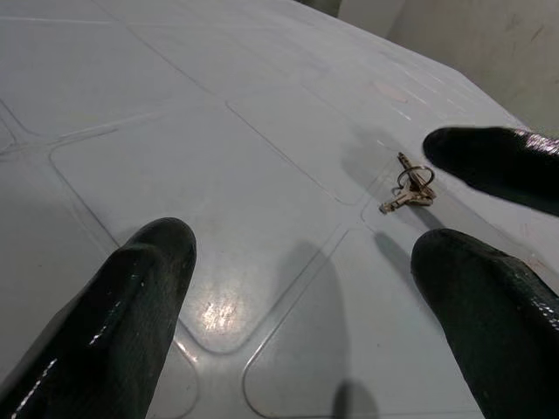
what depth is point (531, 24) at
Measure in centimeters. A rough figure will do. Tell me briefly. The z-distance from the camera to point (531, 24) is 99 cm.
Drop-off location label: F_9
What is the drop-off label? F_9
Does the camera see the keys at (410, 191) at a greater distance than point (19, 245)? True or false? True
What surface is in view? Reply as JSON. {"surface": "smooth panel with molded lines", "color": "light grey"}
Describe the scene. A pale grey surface with shallow molded lines fills most of the view, and a small bunch of keys on a ring lies on it toward the right. Dark, shiny gripper fingers reach in from the left and right edges. A plain wall or floor area shows at the top right.
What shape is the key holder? It is a round ring.
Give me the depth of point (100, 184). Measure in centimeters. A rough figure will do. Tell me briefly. Point (100, 184) appears at a camera distance of 13 cm.
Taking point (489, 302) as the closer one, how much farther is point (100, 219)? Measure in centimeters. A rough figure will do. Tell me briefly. The difference in camera distance, point (100, 219) minus point (489, 302), is 5 cm.
